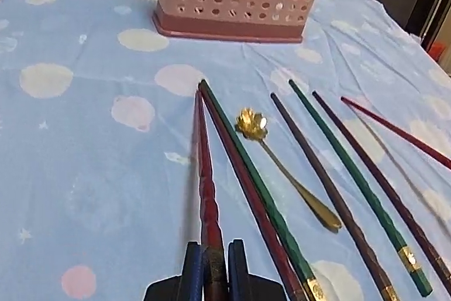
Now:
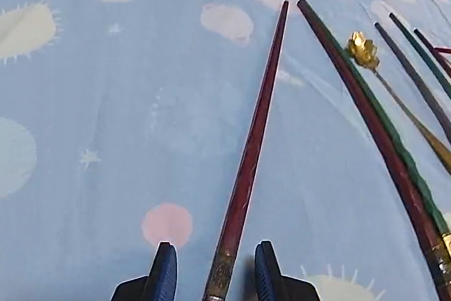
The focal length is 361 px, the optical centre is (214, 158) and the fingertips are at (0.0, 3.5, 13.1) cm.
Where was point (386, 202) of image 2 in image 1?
[255, 256]
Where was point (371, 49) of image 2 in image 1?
[259, 122]
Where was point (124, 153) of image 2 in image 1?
[49, 231]
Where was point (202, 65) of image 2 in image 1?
[109, 154]
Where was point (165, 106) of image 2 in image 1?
[79, 192]
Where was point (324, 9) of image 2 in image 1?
[222, 86]
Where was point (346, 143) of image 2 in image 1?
[223, 210]
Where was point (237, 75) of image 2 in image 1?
[137, 160]
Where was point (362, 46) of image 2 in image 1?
[250, 121]
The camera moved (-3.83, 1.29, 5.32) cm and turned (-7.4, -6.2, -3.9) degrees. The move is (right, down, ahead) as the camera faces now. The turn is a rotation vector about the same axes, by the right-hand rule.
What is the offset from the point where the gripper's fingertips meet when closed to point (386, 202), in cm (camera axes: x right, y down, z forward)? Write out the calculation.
Same point in image 1: (255, 256)
Lens distortion: too large to triangulate
Depth ≈ 15.8 cm
Right of the camera ≈ 8.2 cm
Down from the camera ≈ 2.1 cm
Offset = (right, down, depth) − fingertips = (8.2, 2.1, 15.8) − (0.0, 3.5, 13.1) = (8.2, -1.4, 2.7) cm
Between the fingers? no
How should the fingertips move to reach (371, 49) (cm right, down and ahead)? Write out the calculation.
Same point in image 1: (259, 122)
Lens distortion: too large to triangulate
Depth ≈ 22.3 cm
Right of the camera ≈ 10.7 cm
Down from the camera ≈ -7.4 cm
Offset = (right, down, depth) − fingertips = (10.7, -7.4, 22.3) − (0.0, 3.5, 13.1) = (10.7, -10.9, 9.2) cm
Between the fingers? no
